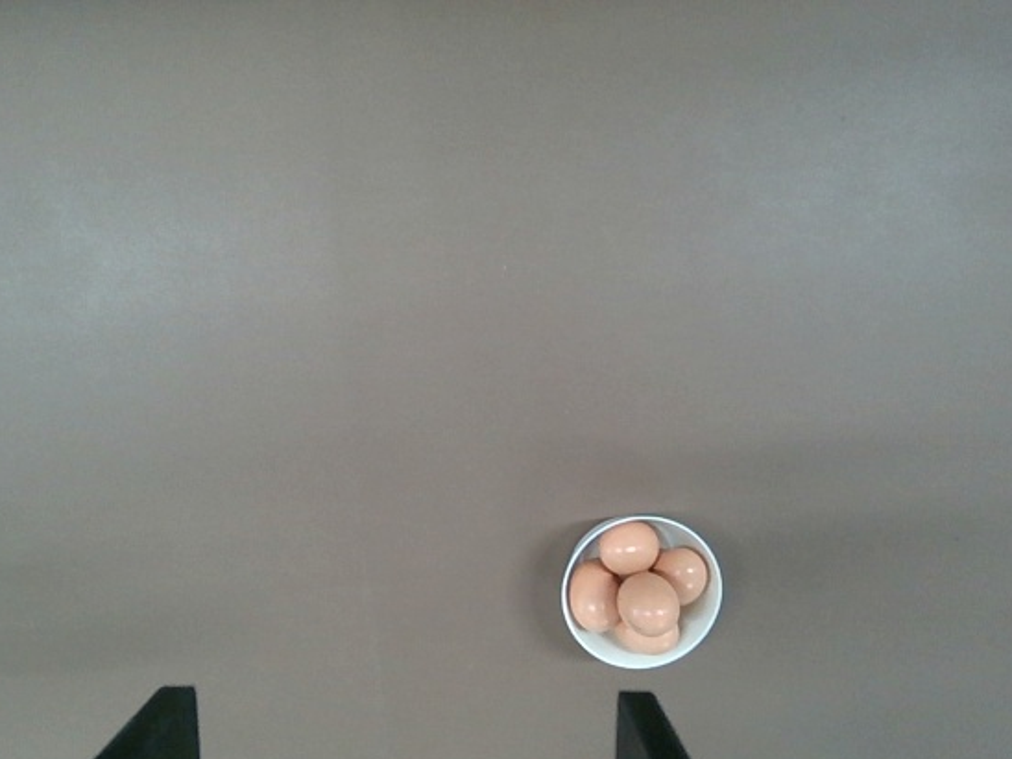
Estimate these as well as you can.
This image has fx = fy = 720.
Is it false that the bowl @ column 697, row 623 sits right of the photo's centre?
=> no
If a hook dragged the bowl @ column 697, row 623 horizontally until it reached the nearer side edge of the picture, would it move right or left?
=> right
